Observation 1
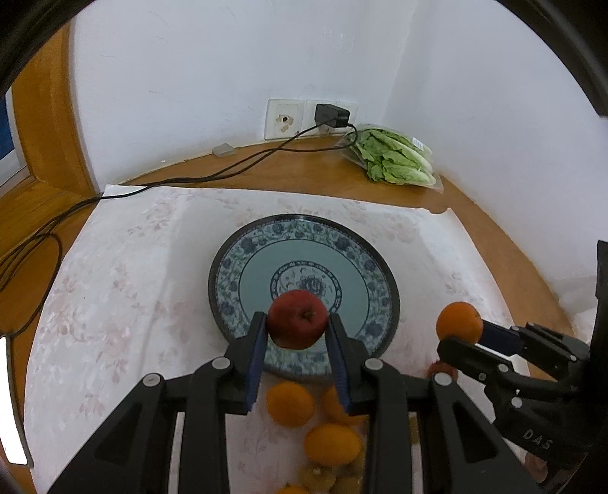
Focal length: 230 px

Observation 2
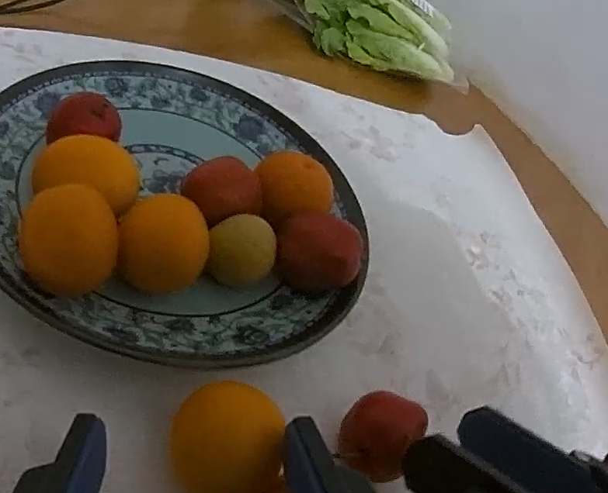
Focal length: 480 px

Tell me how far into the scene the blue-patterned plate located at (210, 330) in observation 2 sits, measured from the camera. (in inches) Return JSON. {"result_in": 6.2}
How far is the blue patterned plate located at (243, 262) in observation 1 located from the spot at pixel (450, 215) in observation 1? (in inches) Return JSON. {"result_in": 14.6}
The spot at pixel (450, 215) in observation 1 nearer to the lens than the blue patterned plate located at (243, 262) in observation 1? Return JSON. {"result": false}
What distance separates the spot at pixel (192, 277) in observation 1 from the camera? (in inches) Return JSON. {"result_in": 8.1}
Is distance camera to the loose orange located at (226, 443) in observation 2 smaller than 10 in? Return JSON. {"result": true}
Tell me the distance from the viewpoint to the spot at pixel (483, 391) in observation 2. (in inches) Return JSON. {"result_in": 8.5}
